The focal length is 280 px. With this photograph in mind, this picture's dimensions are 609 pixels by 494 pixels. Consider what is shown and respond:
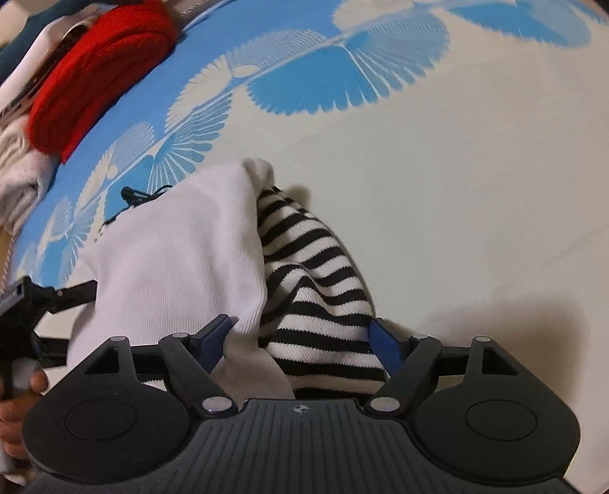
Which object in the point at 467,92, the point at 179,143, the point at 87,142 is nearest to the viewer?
the point at 467,92

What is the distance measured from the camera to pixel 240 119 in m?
0.30

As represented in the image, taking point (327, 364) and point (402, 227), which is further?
point (402, 227)

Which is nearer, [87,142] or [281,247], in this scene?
[281,247]

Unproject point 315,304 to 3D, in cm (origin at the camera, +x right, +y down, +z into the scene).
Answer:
(0.6, 2.4, 14.1)

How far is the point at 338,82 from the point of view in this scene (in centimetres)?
25.5

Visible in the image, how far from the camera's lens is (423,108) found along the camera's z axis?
0.674ft

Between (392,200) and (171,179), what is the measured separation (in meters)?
0.26

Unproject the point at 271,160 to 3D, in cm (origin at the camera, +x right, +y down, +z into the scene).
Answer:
(-2.9, -8.9, 25.0)

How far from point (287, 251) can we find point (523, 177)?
17.8cm

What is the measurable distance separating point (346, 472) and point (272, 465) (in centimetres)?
1.3

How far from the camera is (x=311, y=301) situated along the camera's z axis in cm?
14.2

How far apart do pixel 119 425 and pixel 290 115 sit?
286 mm

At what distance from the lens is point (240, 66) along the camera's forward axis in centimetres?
35.4

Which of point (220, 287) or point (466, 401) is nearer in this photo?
point (466, 401)

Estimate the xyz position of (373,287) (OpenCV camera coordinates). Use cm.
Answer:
(4.4, 1.9, 17.6)

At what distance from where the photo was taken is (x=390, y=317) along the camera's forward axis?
0.17 m

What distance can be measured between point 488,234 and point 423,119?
0.11 m

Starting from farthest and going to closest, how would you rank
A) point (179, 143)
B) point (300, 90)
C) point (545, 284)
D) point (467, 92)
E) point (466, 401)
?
point (179, 143)
point (300, 90)
point (467, 92)
point (545, 284)
point (466, 401)

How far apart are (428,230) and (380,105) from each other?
0.13 metres

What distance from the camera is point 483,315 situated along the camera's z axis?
5.60 inches

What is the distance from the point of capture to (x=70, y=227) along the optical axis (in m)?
0.44

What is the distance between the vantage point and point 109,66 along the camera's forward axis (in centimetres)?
49.7
